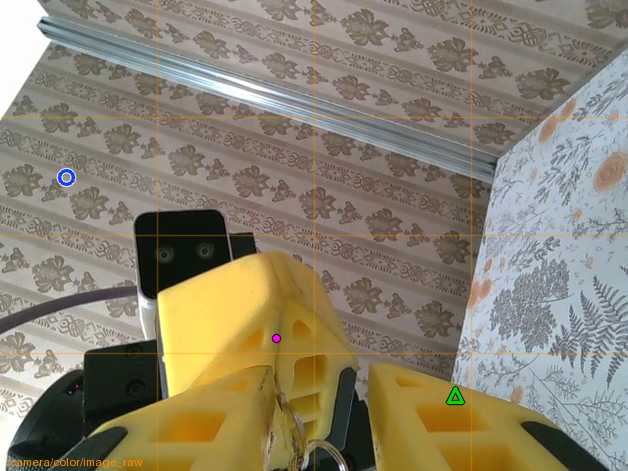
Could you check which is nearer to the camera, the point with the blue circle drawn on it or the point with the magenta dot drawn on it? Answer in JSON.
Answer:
{"estimate": "point with the magenta dot drawn on it"}
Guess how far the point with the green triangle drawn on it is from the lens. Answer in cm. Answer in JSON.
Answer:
{"estimate_cm": 7.3}
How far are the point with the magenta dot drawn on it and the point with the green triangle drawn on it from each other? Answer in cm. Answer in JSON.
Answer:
{"estimate_cm": 4.0}
